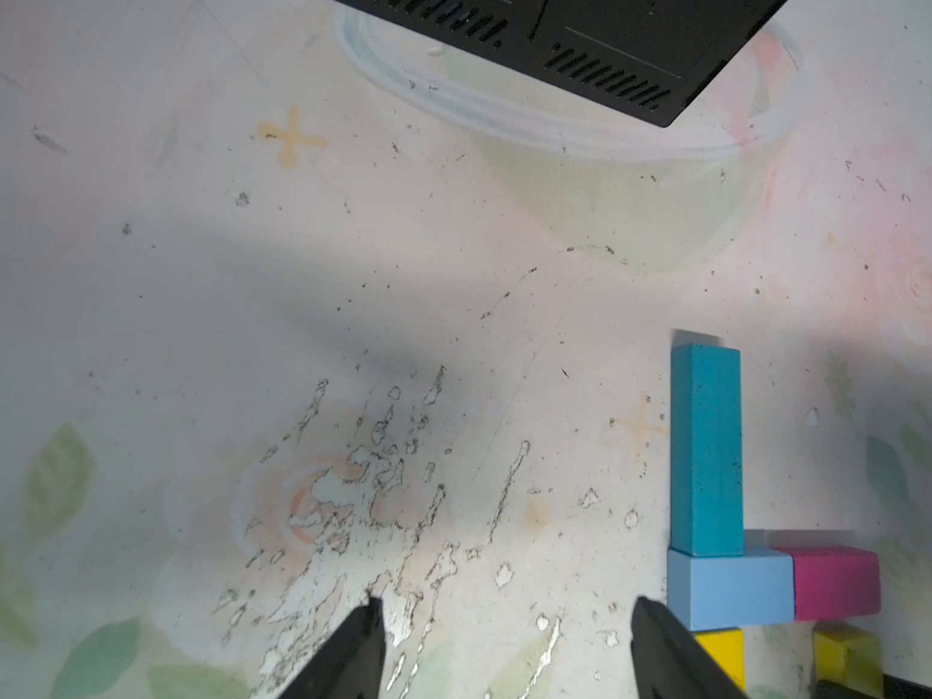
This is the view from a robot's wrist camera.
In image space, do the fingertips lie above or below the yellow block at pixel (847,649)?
The fingertips appear above the yellow block at pixel (847,649) in the picture.

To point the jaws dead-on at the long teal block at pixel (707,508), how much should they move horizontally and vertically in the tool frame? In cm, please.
The in-plane displacement from the gripper axis to the long teal block at pixel (707,508) amounts to 8.6 centimeters right and 4.3 centimeters down.

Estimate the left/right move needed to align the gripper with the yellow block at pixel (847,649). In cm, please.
For the yellow block at pixel (847,649): 16.1 centimeters right.

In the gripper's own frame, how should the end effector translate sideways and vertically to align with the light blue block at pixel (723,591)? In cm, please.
The in-plane displacement from the gripper axis to the light blue block at pixel (723,591) amounts to 9.2 centimeters right and 7.0 centimeters down.

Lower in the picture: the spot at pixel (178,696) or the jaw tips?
In the picture, the spot at pixel (178,696) appears lower than the jaw tips.

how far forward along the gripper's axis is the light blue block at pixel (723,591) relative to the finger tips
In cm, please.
The light blue block at pixel (723,591): 5.3 centimeters.

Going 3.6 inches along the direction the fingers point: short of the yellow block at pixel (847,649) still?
no

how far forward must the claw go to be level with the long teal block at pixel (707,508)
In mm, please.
Around 71 millimeters to go.

